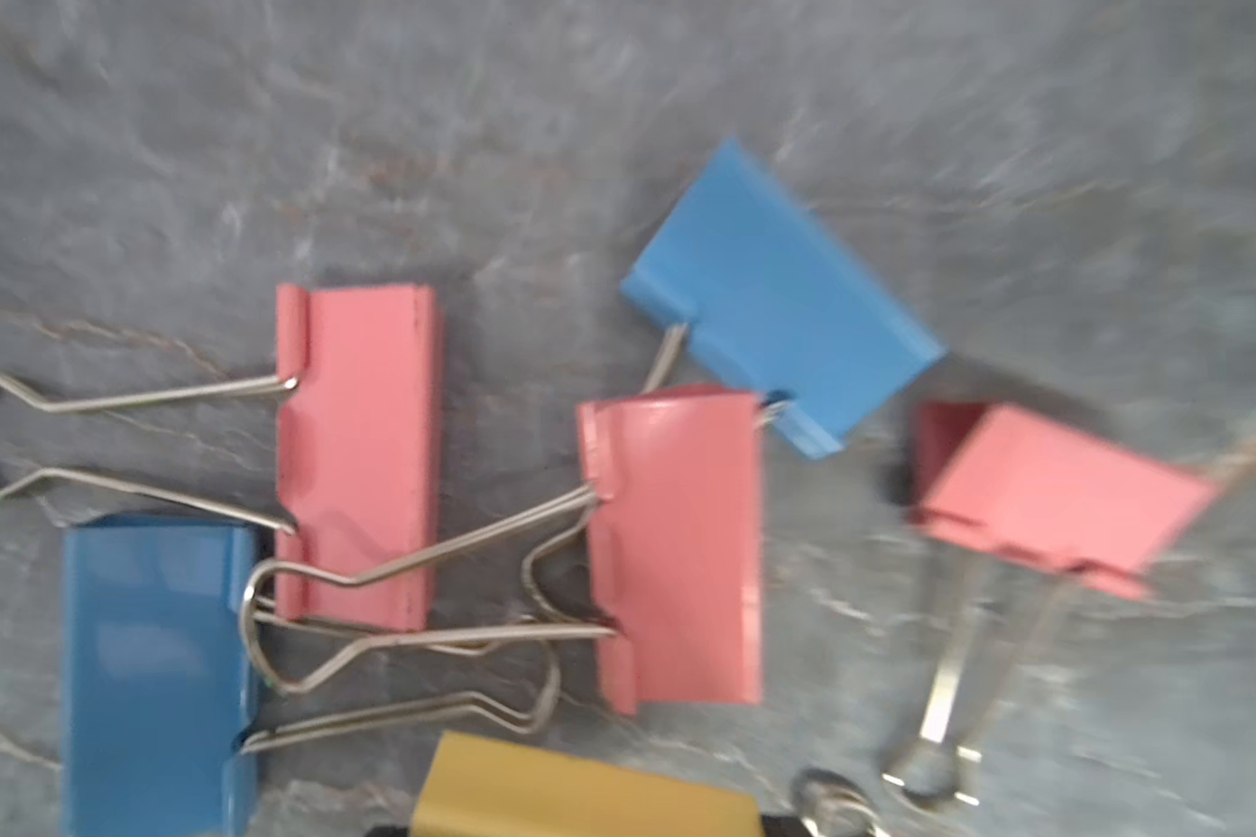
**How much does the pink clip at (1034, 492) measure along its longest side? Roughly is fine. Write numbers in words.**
Five centimetres.

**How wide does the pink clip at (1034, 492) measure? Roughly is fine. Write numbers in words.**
Three centimetres.

